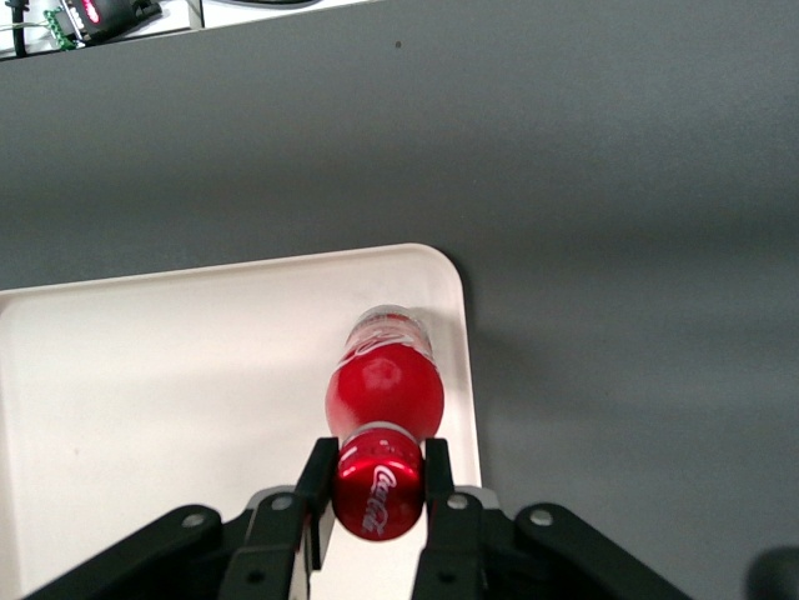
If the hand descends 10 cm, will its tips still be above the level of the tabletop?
yes
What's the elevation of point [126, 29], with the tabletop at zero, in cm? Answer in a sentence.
It's 0.0 cm up.
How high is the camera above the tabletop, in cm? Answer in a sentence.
It's 33.7 cm up.
